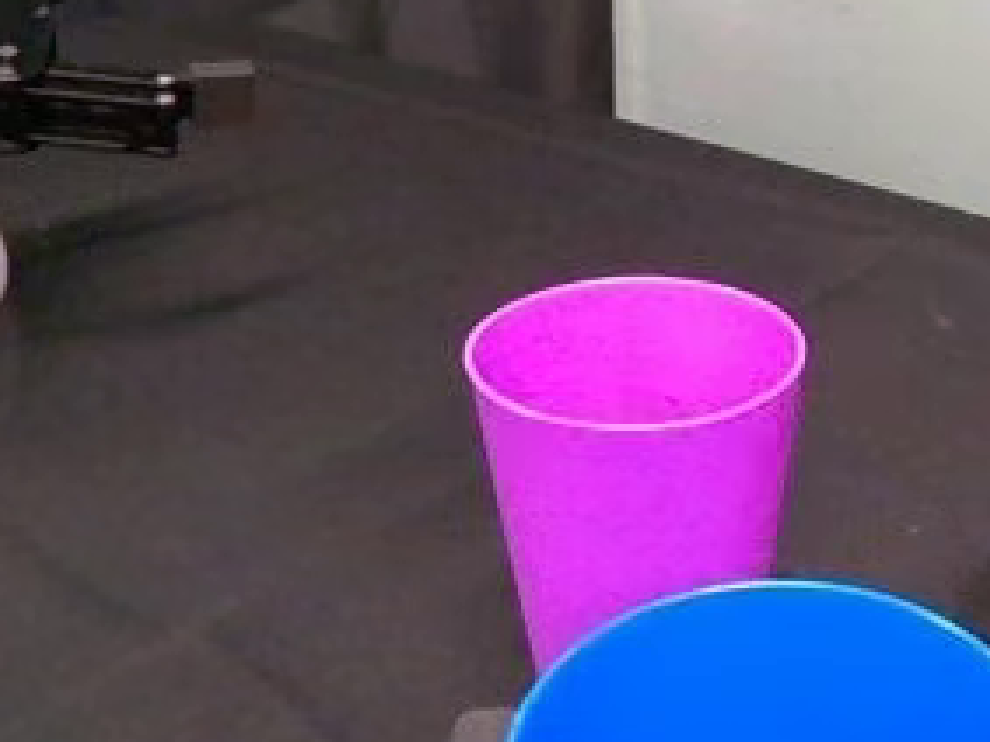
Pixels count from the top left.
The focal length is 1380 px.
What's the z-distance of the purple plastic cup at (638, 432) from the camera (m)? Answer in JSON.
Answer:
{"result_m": 0.229}
